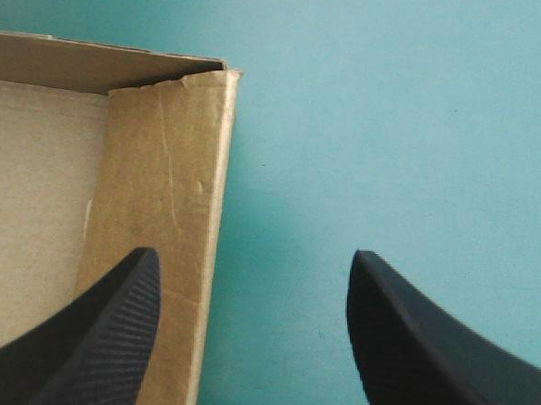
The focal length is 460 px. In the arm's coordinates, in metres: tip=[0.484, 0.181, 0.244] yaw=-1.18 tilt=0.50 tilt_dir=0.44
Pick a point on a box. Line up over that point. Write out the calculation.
Box: at (92, 145)
Where the gripper would land: (254, 249)
Error right in the picture: about -0.095 m
Error up in the picture: about 0.058 m
Picture right, in the arm's axes = (cos(yaw), sin(yaw)) = (cos(-1.18), sin(-1.18)) = (0.381, -0.925)
Picture up, in the arm's axes = (-sin(yaw), cos(yaw)) = (0.925, 0.381)
Move = error right * picture right + error up * picture up = -0.095 * (0.381, -0.925) + 0.058 * (0.925, 0.381) = (0.017, 0.110) m
New position = tip + move = (0.484, 0.181) + (0.017, 0.110) = (0.501, 0.291) m
Length of the move = sqrt(0.017^2 + 0.110^2) = 0.111 m
Already lined up (within 0.02 m)? 0.111 >= 0.02, so no
